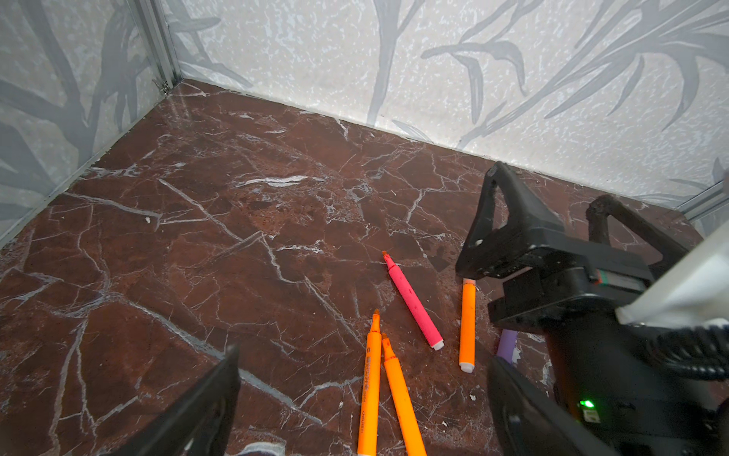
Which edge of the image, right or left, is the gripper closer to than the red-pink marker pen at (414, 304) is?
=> Left
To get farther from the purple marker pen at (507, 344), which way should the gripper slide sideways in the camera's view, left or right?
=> Left
